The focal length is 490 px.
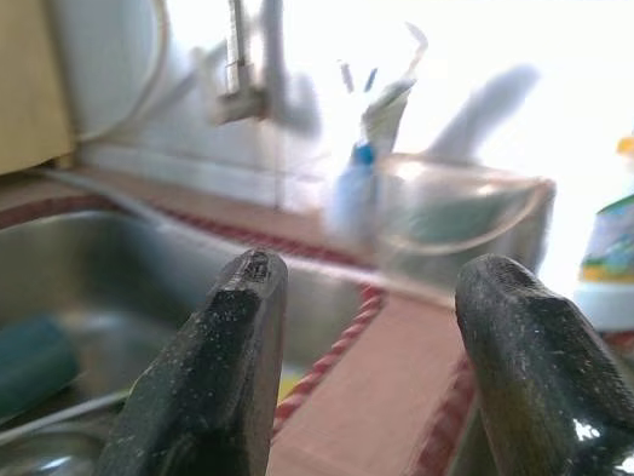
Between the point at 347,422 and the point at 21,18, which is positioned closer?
the point at 347,422

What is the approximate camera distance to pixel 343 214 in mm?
418

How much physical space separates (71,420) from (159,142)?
32.0cm

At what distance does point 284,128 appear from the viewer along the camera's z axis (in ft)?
1.638

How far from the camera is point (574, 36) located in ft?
1.141

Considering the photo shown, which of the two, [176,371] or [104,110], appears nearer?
[176,371]

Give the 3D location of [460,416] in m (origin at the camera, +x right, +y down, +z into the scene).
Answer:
(0.077, 0.095, 0.256)

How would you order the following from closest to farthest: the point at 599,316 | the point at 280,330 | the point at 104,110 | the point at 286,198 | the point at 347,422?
the point at 280,330 < the point at 347,422 < the point at 599,316 < the point at 286,198 < the point at 104,110

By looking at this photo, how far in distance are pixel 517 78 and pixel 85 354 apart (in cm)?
49.7

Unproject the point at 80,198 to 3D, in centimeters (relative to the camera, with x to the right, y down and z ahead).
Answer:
(-26.7, -4.5, 55.7)

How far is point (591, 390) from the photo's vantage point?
5.6cm

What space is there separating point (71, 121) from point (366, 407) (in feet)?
1.868

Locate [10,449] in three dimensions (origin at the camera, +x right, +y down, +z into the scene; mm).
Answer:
(-253, 175, 405)

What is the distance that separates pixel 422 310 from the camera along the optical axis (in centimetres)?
34.5

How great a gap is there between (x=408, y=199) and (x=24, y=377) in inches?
14.97

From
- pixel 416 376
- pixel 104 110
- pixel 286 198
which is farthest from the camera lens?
pixel 104 110

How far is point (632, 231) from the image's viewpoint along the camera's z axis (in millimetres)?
286

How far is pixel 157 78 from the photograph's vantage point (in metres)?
0.559

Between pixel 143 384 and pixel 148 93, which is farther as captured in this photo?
pixel 148 93

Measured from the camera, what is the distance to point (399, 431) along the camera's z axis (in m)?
0.242

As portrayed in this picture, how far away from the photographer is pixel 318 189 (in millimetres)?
501

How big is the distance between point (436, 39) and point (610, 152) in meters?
0.183

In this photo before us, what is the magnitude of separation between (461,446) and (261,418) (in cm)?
21.1
